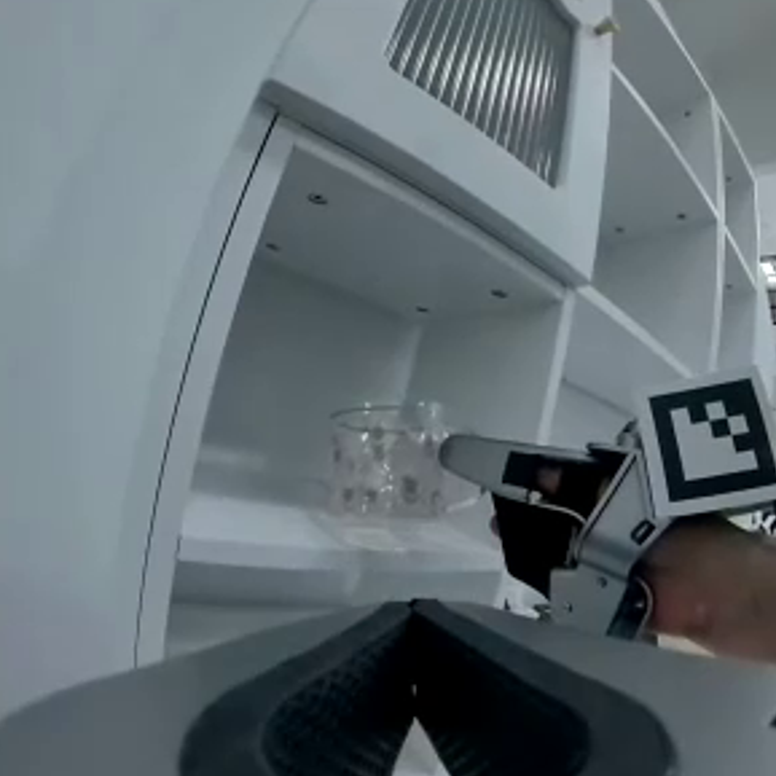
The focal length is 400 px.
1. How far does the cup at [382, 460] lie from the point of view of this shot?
I'd estimate 27.6 cm.
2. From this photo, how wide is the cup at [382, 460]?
Somewhere near 7.5 cm.
